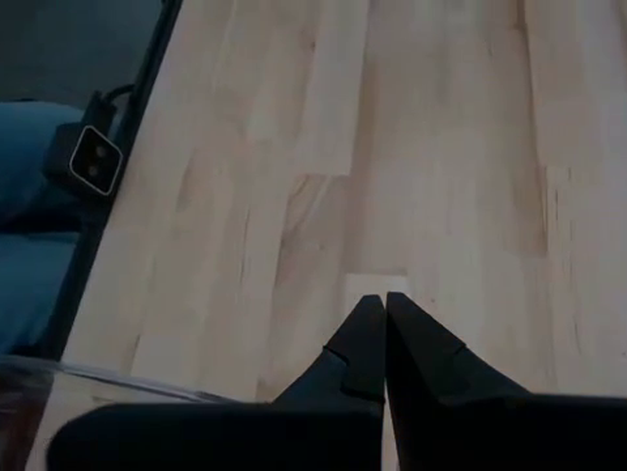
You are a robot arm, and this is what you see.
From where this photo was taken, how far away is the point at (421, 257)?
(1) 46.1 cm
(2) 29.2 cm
(2)
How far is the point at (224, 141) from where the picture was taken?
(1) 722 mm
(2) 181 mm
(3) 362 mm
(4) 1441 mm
(3)
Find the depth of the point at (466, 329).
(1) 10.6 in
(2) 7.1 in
(1)
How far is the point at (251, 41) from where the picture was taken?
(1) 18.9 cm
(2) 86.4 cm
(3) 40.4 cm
(3)
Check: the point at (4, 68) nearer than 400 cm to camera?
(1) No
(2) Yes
(2)
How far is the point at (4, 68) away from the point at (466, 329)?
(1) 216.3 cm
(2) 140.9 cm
(1)
